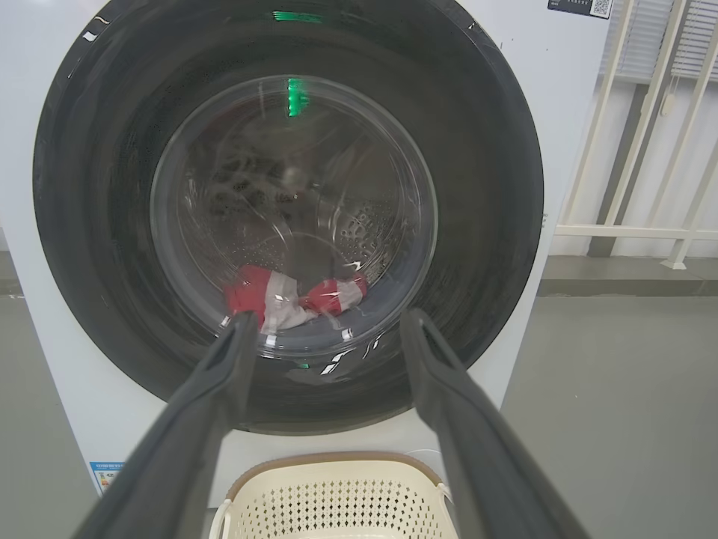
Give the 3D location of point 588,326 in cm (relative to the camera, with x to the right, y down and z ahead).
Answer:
(76.7, 19.2, 127.0)

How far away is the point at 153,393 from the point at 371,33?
43.1cm

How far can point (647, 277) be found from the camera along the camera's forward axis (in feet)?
4.993

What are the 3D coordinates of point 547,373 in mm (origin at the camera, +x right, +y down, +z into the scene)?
(505, 281, 1005)

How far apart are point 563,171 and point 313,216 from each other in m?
0.293

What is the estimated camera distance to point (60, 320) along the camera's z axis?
1.246 feet

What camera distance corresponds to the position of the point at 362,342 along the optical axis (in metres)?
0.458

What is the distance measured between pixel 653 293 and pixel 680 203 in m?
0.376

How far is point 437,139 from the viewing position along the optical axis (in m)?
0.354

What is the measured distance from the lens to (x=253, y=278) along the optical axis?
20.56 inches

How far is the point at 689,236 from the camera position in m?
1.532

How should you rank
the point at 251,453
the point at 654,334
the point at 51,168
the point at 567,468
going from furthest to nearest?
the point at 654,334 → the point at 567,468 → the point at 251,453 → the point at 51,168

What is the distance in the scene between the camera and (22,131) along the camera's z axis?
1.014 ft

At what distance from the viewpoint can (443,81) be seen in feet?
1.064

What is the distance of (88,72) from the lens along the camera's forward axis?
0.279m

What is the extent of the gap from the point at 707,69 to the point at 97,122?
1780 millimetres

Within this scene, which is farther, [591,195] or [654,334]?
[591,195]

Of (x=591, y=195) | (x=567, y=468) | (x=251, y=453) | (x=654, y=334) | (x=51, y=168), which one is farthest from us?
(x=591, y=195)

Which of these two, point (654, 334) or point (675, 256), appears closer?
point (654, 334)

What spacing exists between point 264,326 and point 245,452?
0.195m

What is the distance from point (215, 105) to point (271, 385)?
309 mm

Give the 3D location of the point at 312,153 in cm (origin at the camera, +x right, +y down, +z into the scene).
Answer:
(-5.5, -13.3, 42.3)

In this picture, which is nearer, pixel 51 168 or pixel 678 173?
pixel 51 168
